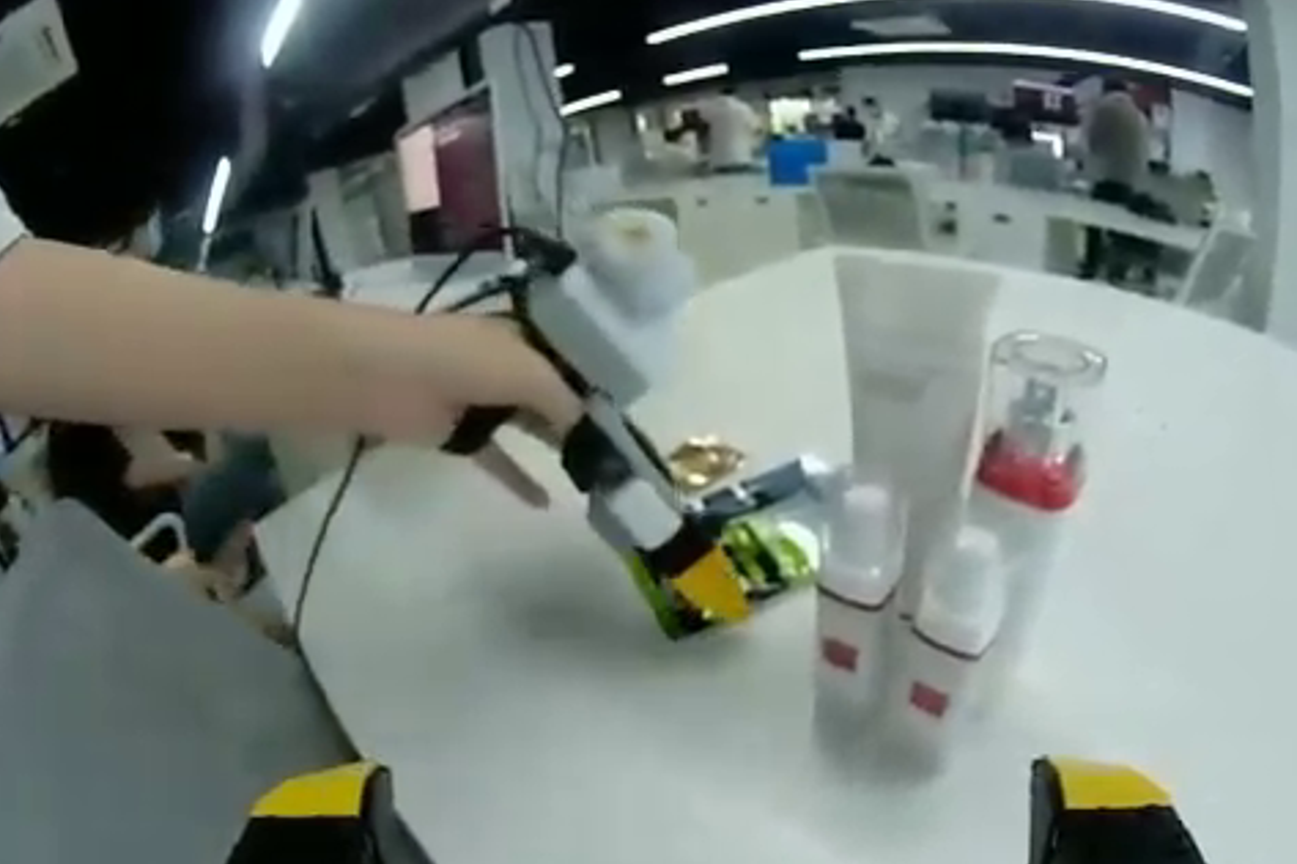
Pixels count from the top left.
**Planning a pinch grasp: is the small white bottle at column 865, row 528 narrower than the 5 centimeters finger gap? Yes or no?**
yes

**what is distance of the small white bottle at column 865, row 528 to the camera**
approximately 193 millimeters

